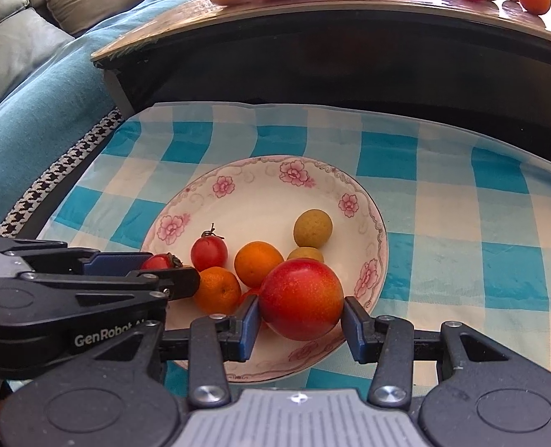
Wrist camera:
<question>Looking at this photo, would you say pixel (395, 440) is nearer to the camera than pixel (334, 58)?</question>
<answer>Yes.</answer>
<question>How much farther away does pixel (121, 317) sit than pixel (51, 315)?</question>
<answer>It's 0.8 inches deeper.</answer>
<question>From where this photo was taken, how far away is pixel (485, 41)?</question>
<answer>It's about 6.4 inches away.</answer>
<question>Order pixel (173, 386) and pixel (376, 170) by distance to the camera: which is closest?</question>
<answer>Pixel (173, 386) is nearer the lens.</answer>
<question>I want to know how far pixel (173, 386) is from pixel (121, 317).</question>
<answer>It comes to 5.0 inches.</answer>
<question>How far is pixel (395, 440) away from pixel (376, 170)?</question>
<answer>Roughly 9.8 inches in a straight line.</answer>
